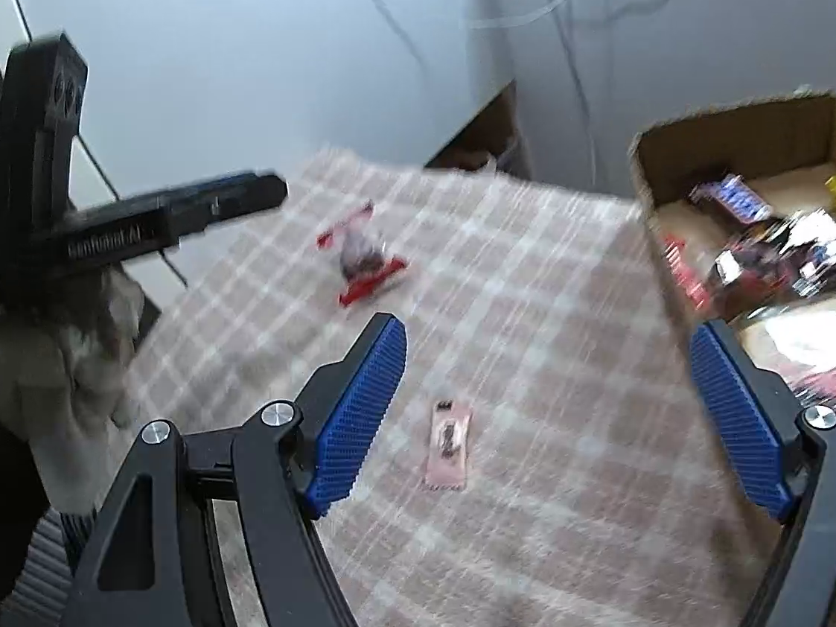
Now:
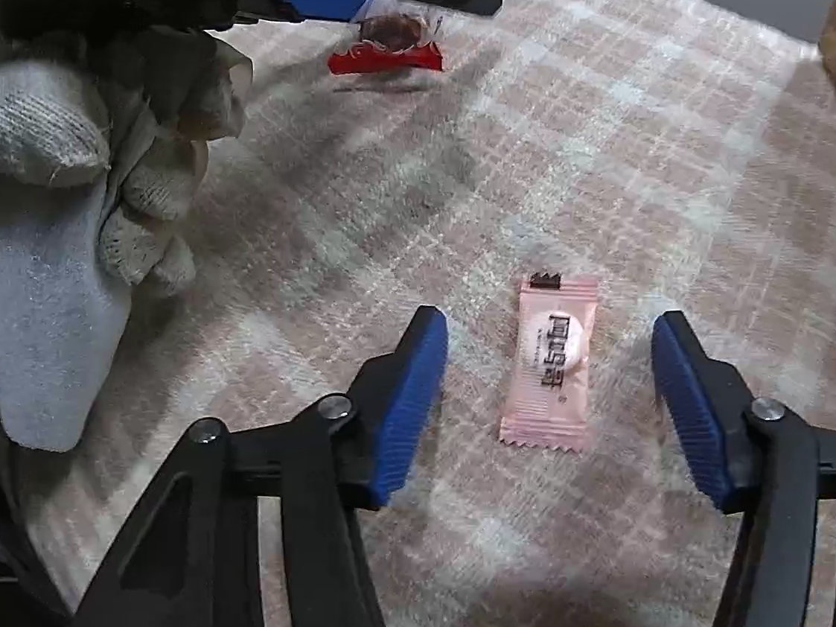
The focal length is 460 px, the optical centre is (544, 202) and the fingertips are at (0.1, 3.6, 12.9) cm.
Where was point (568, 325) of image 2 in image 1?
[454, 426]
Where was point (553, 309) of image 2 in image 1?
[447, 418]
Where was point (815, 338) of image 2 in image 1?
[603, 421]
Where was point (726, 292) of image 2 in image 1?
[544, 400]
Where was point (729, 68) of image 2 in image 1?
[566, 248]
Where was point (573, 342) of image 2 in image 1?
[457, 435]
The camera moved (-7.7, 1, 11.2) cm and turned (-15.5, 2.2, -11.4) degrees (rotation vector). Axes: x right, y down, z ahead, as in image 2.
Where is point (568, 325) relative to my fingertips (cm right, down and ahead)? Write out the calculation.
Match in image 1: (454, 426)
Lens distortion: too large to triangulate
Depth ≈ 12.1 cm
Right of the camera = (x - centre x) · depth / focal length = (568 - 544) · 12.1 / 460 = 0.6 cm
Down from the camera = (y - centre y) · depth / focal length = (325 - 202) · 12.1 / 460 = 3.2 cm
Offset = (right, down, depth) - fingertips = (0.6, 3.2, 12.1) - (0.1, 3.6, 12.9) = (0.5, -0.4, -0.8) cm
Between the fingers? yes
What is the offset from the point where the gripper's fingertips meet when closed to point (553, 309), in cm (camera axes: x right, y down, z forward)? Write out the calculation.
Match in image 1: (447, 418)
Lens distortion: too large to triangulate
Depth ≈ 12.4 cm
Right of the camera = (x - centre x) · depth / focal length = (553 - 544) · 12.4 / 460 = 0.2 cm
Down from the camera = (y - centre y) · depth / focal length = (309 - 202) · 12.4 / 460 = 2.9 cm
Offset = (right, down, depth) - fingertips = (0.2, 2.9, 12.4) - (0.1, 3.6, 12.9) = (0.1, -0.7, -0.5) cm
Between the fingers? yes
